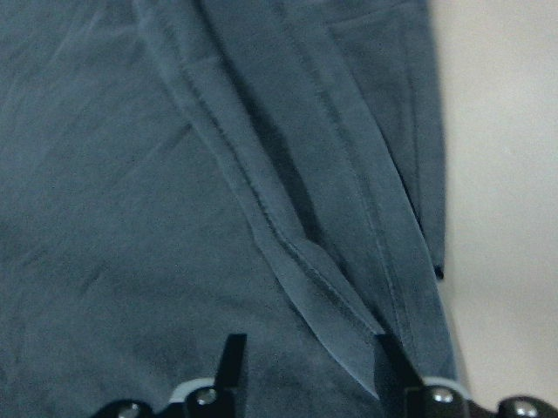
[request] Which is at less depth: the spot at [530, 189] or the cloth at [132, 218]?
[reply] spot at [530, 189]
[request] Which is at less depth: the spot at [397, 377] or the spot at [117, 78]?
[reply] spot at [397, 377]
[request] Which is at less depth: the spot at [441, 382] or the spot at [186, 303]?
[reply] spot at [441, 382]
[request] Tell me how far it is between the spot at [173, 198] and the cloth at [132, 218]. Use millimeters. Digits only.
[reply] 28
[request] Distance of the spot at [117, 78] relative to the spot at [530, 189]? Use millimeters. Digits only.
[reply] 241
[request] Tell me how far it is between the spot at [397, 377] and the spot at [441, 382]. Use millimeters. Digits only.
[reply] 13
